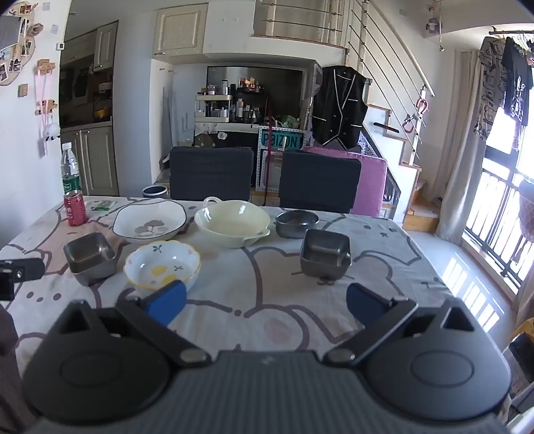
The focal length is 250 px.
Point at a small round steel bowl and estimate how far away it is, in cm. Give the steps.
Position in the image: (296, 223)
Edge pixels: (275, 224), (315, 224)
Span in pixels = 315 - 275 = 40 px
Physical span ≈ 9.9 cm
Depth = focal length · physical span / span in pixels = 250 · 9.9 / 40 = 61.9 cm
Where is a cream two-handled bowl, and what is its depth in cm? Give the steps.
Position in the image: (232, 221)
Edge pixels: (194, 219), (268, 227)
Span in pixels = √((268 - 194)² + (227 - 219)²) = 74 px
Physical span ≈ 17.3 cm
Depth = focal length · physical span / span in pixels = 250 · 17.3 / 74 = 58.4 cm
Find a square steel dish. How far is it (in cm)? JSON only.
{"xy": [89, 256], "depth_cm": 45.1}
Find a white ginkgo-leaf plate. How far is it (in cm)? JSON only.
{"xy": [149, 222], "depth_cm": 61.3}
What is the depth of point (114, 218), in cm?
62.1
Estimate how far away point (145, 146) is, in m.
2.041
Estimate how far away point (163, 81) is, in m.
2.011
